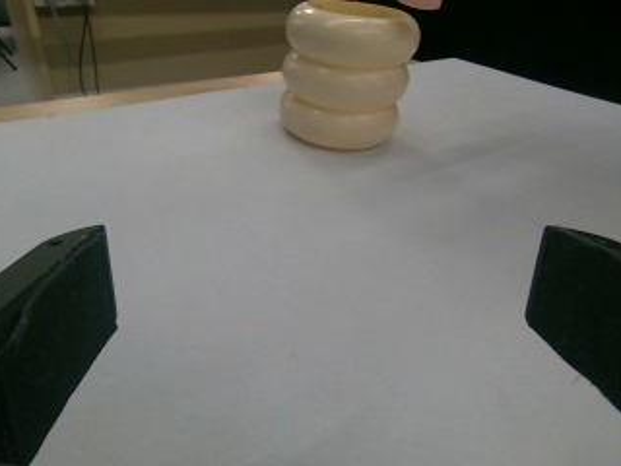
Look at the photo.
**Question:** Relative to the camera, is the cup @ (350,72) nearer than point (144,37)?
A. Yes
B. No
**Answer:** A

